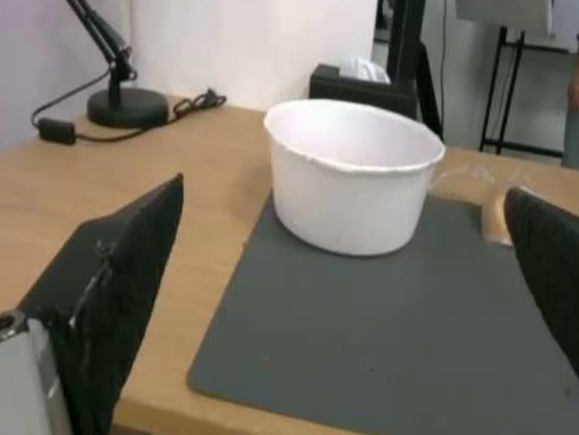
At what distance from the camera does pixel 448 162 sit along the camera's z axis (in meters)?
0.777

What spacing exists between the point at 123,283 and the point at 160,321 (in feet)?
1.013

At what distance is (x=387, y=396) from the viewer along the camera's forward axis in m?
0.335

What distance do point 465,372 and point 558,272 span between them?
0.934 feet

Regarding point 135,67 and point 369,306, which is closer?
point 369,306

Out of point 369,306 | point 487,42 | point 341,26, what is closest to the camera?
point 369,306

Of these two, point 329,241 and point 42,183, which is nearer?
point 329,241

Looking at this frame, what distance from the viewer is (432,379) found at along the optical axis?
35.0cm

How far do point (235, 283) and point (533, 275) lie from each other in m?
0.344

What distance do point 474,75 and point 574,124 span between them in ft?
3.690

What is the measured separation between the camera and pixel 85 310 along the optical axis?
0.273 feet

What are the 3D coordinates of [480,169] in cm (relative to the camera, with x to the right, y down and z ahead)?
(35.3, -6.6, 74.8)

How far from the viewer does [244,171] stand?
0.660 meters

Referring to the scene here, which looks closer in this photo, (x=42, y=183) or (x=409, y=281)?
(x=409, y=281)

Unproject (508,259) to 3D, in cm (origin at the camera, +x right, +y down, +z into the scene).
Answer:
(27.2, 3.8, 50.2)

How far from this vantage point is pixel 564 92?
2610mm

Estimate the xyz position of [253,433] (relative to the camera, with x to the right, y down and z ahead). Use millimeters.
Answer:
(-26, 121, 317)

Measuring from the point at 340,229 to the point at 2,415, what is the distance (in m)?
0.411

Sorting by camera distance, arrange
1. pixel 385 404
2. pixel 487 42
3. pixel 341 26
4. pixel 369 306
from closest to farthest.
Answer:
pixel 385 404
pixel 369 306
pixel 341 26
pixel 487 42

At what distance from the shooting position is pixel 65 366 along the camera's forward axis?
8.0 centimetres

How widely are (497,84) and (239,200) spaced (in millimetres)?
2649

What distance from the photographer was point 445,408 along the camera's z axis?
1.080ft

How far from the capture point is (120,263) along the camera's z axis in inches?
3.78
